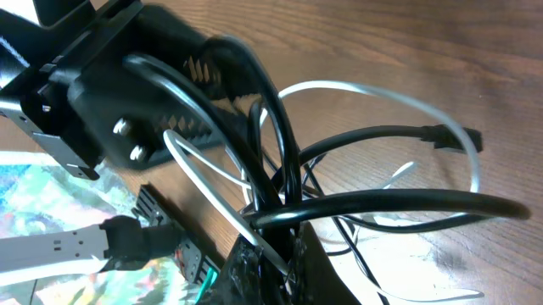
Tell me the distance between the camera and the point at (478, 39). Answer in cm. Leave out the unit.
Answer: 27.6
Need depth of the point at (339, 30) from the camera. Answer in cm. Leave out the unit.
Answer: 38.0
How far from the camera would you say the point at (383, 269) is in cm? Leave out the unit.
Answer: 31.6
How far would I have to move to get from the point at (365, 207) to the point at (469, 275) in a straight line in cm? Leave out the unit.
Answer: 26.8
Which one is farther, camera-wise: the point at (469, 275) or the point at (165, 24)?
Answer: point at (469, 275)
Is the point at (523, 130) in front of the point at (365, 207), as seen from the camera?
Answer: no
Estimate the real-world distance between the point at (383, 269) and the point at (478, 39). Answer in cm. Leave out the unit.
Answer: 26.6
